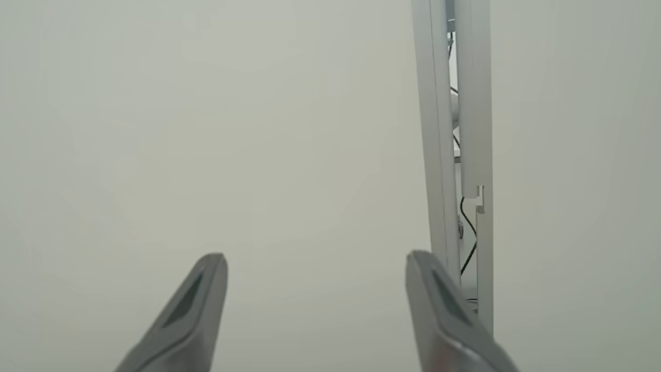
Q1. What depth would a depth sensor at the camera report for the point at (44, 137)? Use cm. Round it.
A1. roughly 61cm

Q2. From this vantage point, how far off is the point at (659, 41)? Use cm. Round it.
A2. roughly 44cm

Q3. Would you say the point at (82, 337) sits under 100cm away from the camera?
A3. yes

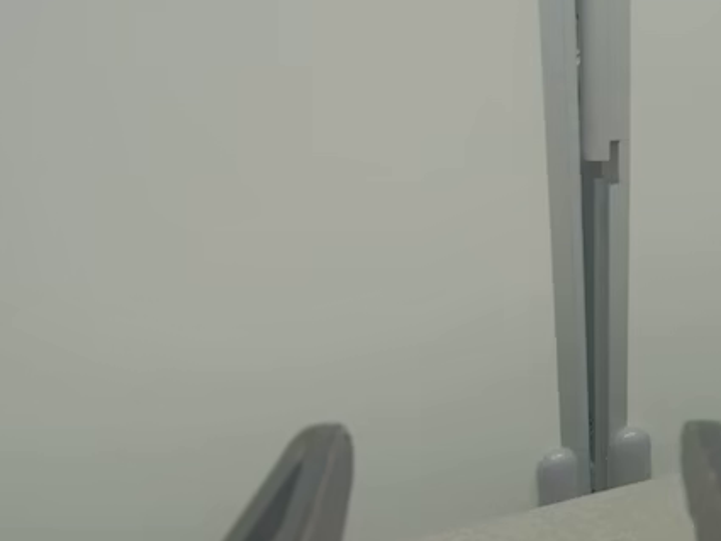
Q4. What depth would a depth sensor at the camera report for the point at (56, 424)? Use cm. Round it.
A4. roughly 61cm

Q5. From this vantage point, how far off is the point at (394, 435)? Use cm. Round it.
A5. roughly 67cm

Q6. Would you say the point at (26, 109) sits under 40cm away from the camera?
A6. no

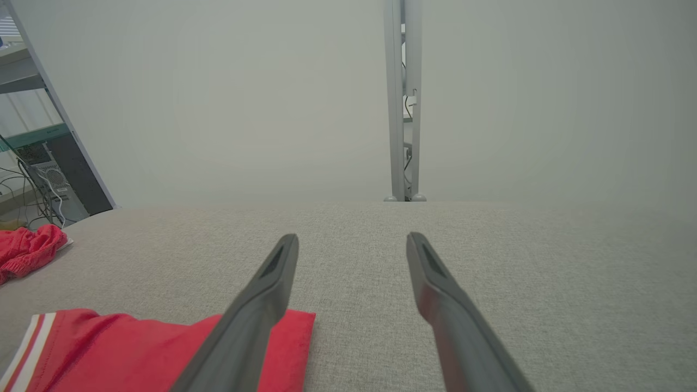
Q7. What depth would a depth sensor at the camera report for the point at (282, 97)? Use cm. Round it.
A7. roughly 65cm

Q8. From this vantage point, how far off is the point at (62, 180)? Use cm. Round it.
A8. roughly 121cm

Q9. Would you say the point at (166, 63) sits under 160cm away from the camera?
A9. yes

